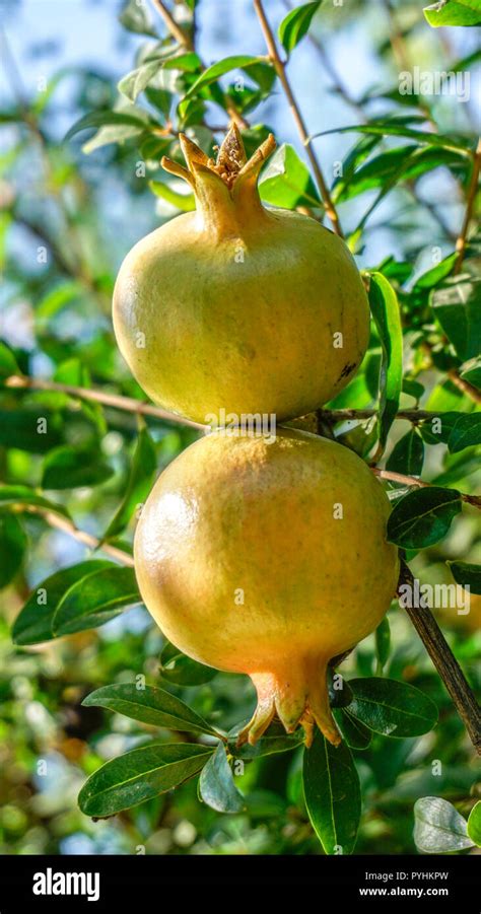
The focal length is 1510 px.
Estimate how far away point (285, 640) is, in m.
0.457
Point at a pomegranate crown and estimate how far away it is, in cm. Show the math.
Position in the image: (220, 166)
Edges: (165, 170), (272, 151)
Size in the image = sqrt((272 - 165)^2 + (170 - 151)^2) = 109 px
Physical size: about 3.5 cm
Distance from the camera = focal length * physical size / size in the image = 1510 * 3.5 / 109 = 48.5 cm
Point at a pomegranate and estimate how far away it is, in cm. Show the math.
Position in the image: (268, 563)
Edges: (237, 432), (311, 740)
Size in the image = sqrt((311 - 237)^2 + (740 - 432)^2) = 317 px
Physical size: about 9.6 cm
Distance from the camera = focal length * physical size / size in the image = 1510 * 9.6 / 317 = 45.7 cm
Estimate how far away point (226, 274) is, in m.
0.469
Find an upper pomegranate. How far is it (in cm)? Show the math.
Position in the image: (239, 300)
Edges: (181, 134), (282, 418)
Size in the image = sqrt((282 - 181)^2 + (418 - 134)^2) = 301 px
Physical size: about 9.6 cm
Distance from the camera = focal length * physical size / size in the image = 1510 * 9.6 / 301 = 48.2 cm
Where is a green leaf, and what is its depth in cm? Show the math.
Position in the image: (390, 352)
Edges: (380, 273), (380, 455)
Size in the image = 455 - 273 = 182 px
Physical size: about 6.5 cm
Distance from the camera = focal length * physical size / size in the image = 1510 * 6.5 / 182 = 53.9 cm
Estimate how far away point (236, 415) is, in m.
0.488
